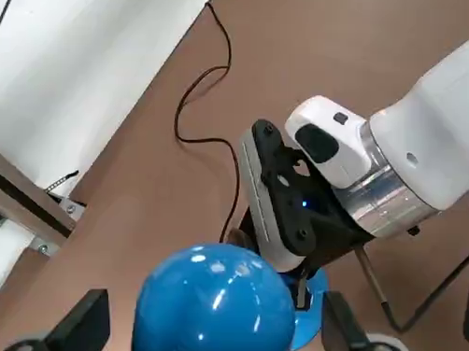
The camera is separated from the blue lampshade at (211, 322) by 12 cm.
